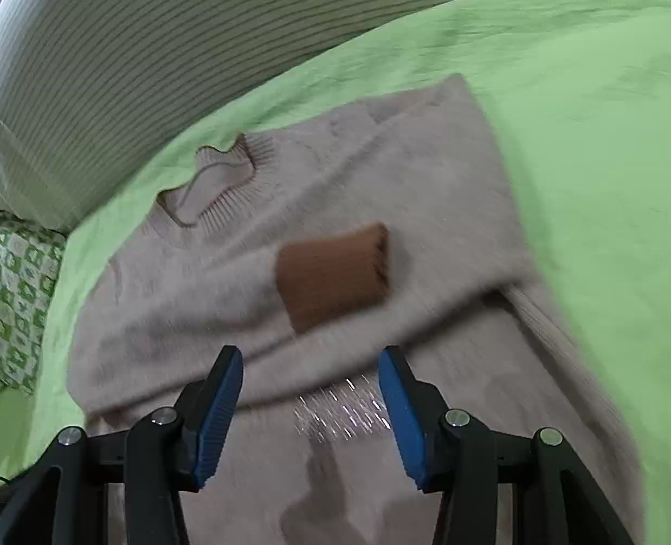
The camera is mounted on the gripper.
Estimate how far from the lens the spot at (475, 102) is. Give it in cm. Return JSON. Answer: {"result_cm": 18}
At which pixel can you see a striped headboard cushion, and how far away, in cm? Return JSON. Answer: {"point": [204, 18], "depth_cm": 23}
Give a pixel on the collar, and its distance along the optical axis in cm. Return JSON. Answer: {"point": [215, 181], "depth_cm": 27}
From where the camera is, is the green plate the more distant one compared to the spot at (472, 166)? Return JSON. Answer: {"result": null}
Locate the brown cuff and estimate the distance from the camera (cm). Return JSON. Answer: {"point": [331, 276], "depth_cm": 18}
